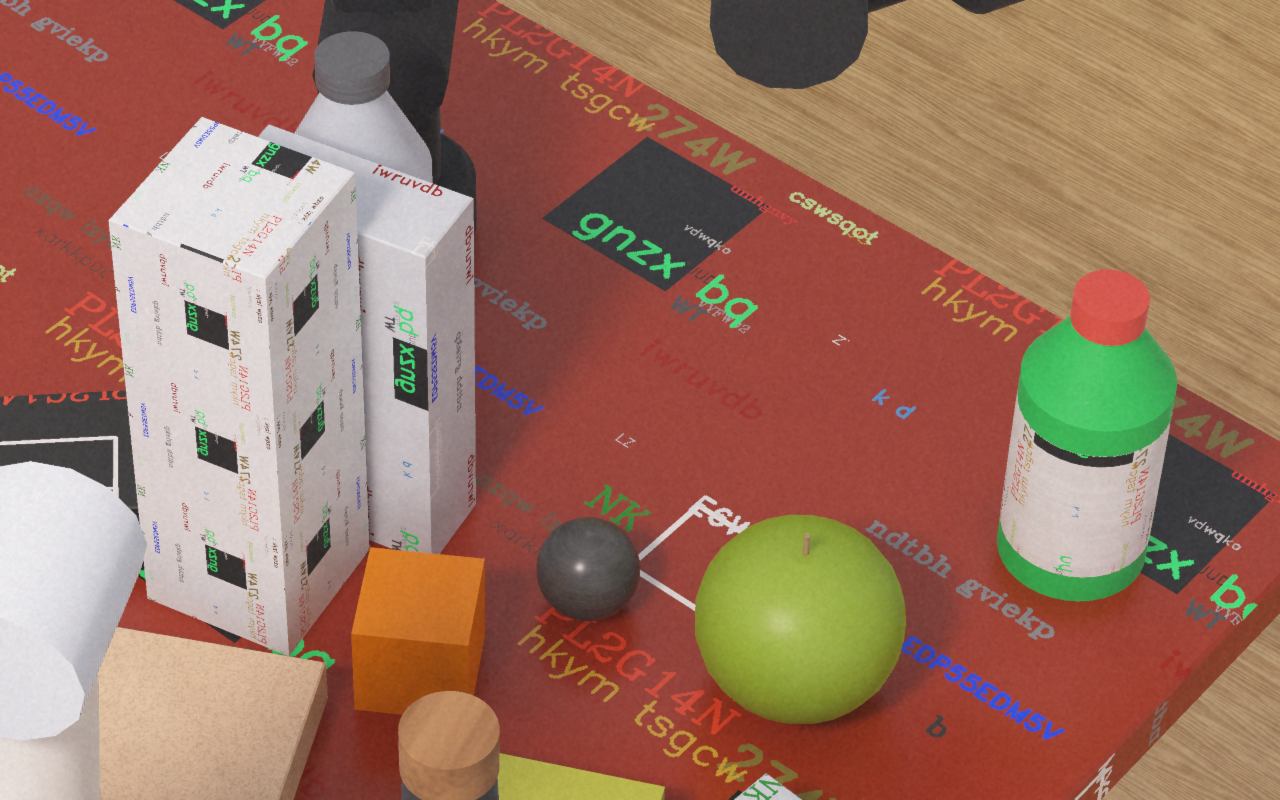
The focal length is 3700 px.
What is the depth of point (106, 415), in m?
1.56
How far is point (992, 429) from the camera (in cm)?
160.9
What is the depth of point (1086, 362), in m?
1.46
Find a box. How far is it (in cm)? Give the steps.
Location: (244, 381)
Edge pixels: (126, 391), (362, 382)
Size in pixels = sqrt((362 - 126)^2 + (391 - 382)^2) = 236 px
Real size: about 9.5 cm
Depth = focal length * real size / size in pixels = 3700 * 9.5 / 236 = 148.9 cm
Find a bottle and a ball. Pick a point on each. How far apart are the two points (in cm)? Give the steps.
Bottle: at (1087, 445), depth: about 147.4 cm
Ball: at (588, 569), depth: about 149.5 cm
Offset in the image plane: about 20.5 cm
Depth offset = 149.5 - 147.4 = 2.1 cm
Total distance = sqrt(offset in the image plane^2 + depth offset^2) = sqrt(20.5^2 + 2.1^2) = 20.6 cm
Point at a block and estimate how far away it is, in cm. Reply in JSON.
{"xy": [416, 628], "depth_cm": 145.8}
